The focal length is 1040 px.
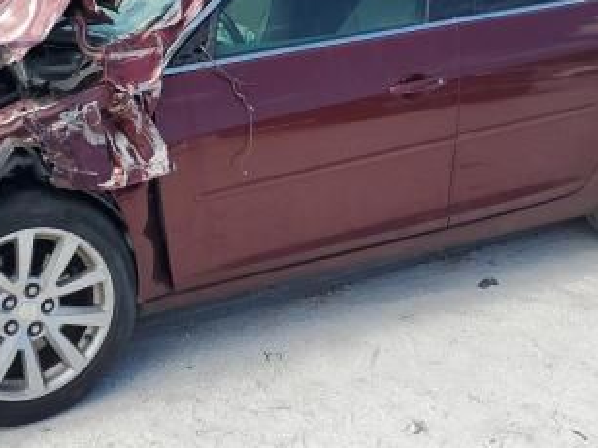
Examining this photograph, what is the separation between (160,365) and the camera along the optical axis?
3.81 metres

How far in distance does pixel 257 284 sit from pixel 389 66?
3.09ft

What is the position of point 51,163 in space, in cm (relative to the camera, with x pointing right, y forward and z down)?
(-76, 316, -18)

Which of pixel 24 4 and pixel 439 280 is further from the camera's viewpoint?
pixel 439 280

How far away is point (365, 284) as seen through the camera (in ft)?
14.8

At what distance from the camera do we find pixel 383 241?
4.07 metres

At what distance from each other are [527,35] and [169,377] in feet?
6.43

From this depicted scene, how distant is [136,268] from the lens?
3.51 metres

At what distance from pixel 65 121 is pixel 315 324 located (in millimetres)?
1422

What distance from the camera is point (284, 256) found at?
150 inches

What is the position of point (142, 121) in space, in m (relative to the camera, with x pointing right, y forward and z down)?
(-0.50, 3.30, -0.33)

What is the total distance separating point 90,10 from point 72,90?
0.30m

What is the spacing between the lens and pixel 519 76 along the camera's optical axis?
13.7ft

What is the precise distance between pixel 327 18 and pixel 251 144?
614 millimetres

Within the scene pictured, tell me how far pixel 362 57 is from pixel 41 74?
1196 mm

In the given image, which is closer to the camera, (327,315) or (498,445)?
(498,445)

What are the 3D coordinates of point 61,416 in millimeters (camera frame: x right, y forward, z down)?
(-791, 3461, 638)

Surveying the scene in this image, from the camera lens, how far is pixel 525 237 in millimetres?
5086

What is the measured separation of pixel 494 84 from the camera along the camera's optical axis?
4129mm

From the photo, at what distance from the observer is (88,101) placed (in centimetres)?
323
